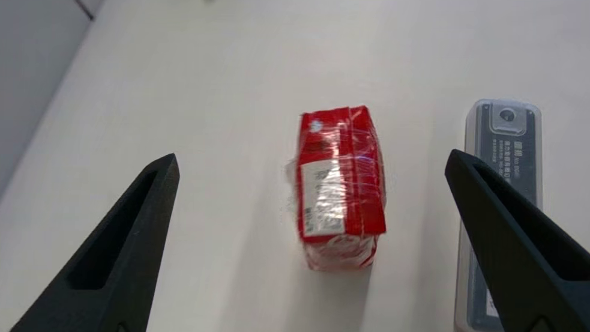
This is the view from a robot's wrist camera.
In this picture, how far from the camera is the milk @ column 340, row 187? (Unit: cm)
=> The milk @ column 340, row 187 sits about 12.9 centimeters away.
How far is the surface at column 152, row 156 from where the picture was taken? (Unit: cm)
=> About 24.3 centimeters from the camera.
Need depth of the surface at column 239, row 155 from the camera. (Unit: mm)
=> I'd say 237 millimeters.
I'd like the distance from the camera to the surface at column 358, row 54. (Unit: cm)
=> The surface at column 358, row 54 sits about 25.4 centimeters away.
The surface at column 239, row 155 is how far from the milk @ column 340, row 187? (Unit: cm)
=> Looks like 11.9 centimeters.
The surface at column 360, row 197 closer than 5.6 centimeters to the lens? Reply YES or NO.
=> NO.
